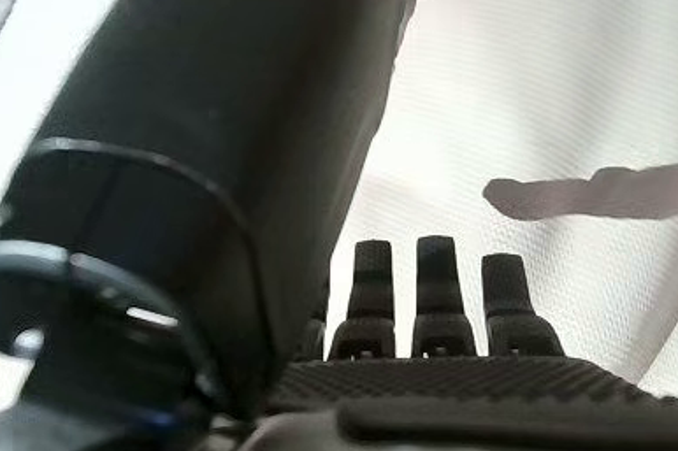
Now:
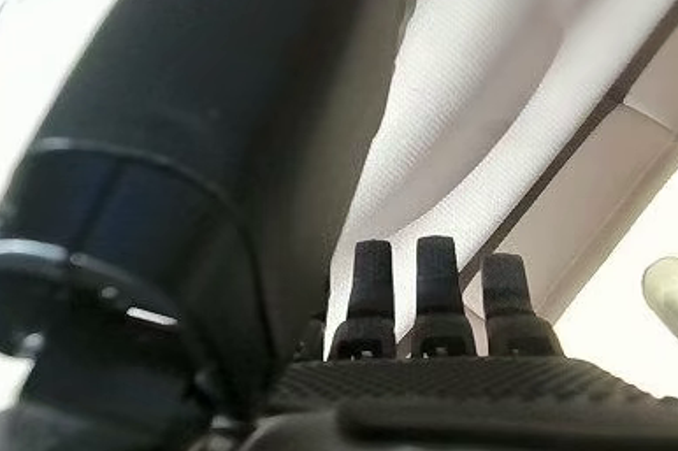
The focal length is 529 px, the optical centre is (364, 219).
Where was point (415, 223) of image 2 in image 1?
hidden
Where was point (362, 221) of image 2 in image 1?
hidden
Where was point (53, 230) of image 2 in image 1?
on the gripper
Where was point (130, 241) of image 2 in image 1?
on the gripper
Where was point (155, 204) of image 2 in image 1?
on the gripper
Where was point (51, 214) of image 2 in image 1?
on the gripper
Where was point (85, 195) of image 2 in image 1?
on the gripper
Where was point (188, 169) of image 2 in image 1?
on the gripper
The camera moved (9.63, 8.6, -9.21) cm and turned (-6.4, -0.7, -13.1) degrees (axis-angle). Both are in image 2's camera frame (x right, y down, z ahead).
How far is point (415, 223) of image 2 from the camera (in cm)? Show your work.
Same point in image 1: hidden, so can't triangulate
Depth ≈ 44.4 cm
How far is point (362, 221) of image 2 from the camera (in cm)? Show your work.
Same point in image 1: hidden, so can't triangulate
Depth ≈ 42.2 cm
